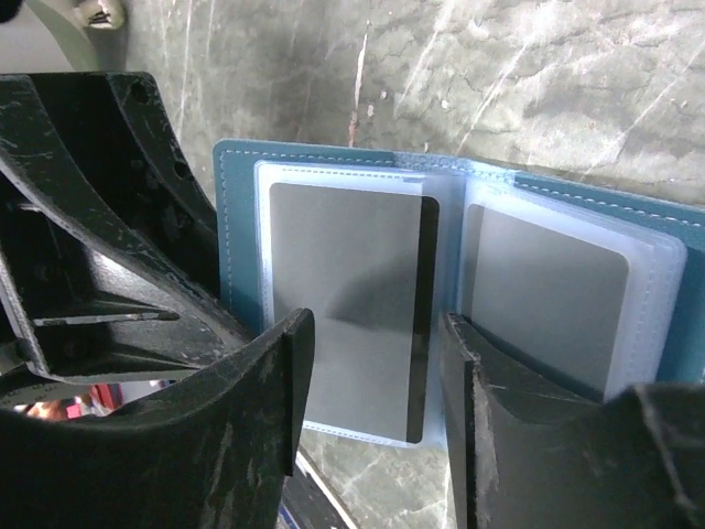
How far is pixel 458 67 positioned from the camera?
13.6cm

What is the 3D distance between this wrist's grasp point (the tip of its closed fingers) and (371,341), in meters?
0.007

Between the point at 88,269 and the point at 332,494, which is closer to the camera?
the point at 88,269

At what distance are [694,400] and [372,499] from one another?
0.720 feet

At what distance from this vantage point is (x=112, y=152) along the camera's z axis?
0.188 meters

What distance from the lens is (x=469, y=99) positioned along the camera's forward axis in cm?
13.4

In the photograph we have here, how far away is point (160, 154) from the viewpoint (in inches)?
7.37

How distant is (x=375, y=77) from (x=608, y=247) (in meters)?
0.103

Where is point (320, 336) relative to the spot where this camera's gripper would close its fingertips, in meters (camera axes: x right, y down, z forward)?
(-0.018, 0.006, 0.010)

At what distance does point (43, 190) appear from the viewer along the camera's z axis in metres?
0.150

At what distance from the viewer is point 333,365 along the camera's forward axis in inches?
6.32

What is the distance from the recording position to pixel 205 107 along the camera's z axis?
0.292 m

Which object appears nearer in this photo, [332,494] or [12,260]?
[12,260]

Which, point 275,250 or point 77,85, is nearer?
point 275,250

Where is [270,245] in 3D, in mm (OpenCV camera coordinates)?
(-26, -6, 156)

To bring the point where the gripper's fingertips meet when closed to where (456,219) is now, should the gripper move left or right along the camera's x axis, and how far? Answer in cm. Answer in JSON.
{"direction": "right", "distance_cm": 2.2}

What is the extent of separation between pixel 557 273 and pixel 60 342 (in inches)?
6.51

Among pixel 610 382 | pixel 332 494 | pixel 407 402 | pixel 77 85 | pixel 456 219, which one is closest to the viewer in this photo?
pixel 610 382

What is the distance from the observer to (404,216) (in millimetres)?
135

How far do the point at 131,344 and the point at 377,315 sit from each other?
0.297ft

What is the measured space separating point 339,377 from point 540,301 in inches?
2.94

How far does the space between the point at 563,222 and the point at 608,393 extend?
40mm

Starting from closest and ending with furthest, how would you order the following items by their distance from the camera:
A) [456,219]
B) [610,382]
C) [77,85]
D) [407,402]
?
[610,382] → [456,219] → [407,402] → [77,85]

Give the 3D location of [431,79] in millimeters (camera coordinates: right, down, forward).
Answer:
(24, -57, 145)

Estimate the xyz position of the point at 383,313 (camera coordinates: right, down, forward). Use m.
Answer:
(0.010, 0.015, 0.147)

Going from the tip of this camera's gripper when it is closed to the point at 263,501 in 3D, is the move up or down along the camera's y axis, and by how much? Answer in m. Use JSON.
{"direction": "down", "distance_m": 0.028}

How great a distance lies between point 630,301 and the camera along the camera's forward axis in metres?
0.095
